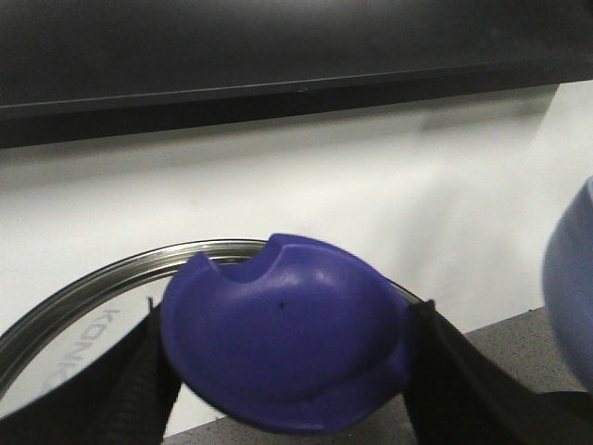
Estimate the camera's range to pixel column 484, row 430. Looking through the camera, pixel column 484, row 430 is about 0.071 metres away.
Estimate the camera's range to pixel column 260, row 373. Looking through the camera, pixel column 260, row 373 is about 0.103 metres away.
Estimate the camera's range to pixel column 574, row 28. Looking through the camera, pixel column 574, row 28 is about 0.368 metres away.
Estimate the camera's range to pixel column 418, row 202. Looking through the camera, pixel column 418, row 202 is about 0.442 metres away.
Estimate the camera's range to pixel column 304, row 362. Looking through the camera, pixel column 304, row 362 is about 0.107 metres away.
